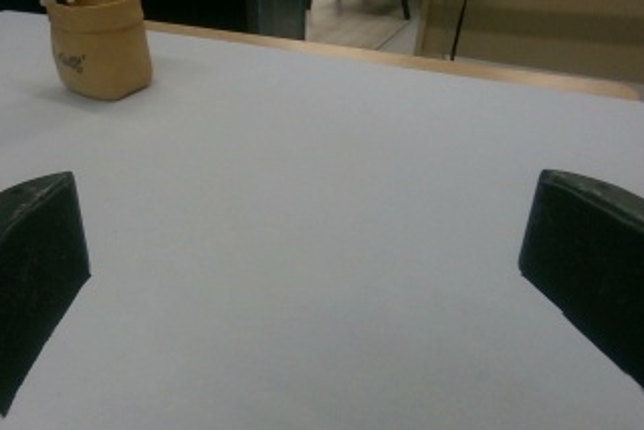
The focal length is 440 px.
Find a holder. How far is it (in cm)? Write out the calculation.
Pixel: (99, 41)
Edge pixels: (54, 51), (145, 35)
Apparent size = sqrt((145 - 54)^2 + (51 - 35)^2) = 92 px
Real size ≈ 7.6 cm
Distance = focal length * real size / apparent size = 440 * 7.6 / 92 = 36.3 cm
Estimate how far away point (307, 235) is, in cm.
22.9
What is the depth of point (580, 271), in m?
0.077
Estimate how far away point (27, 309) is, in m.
0.070
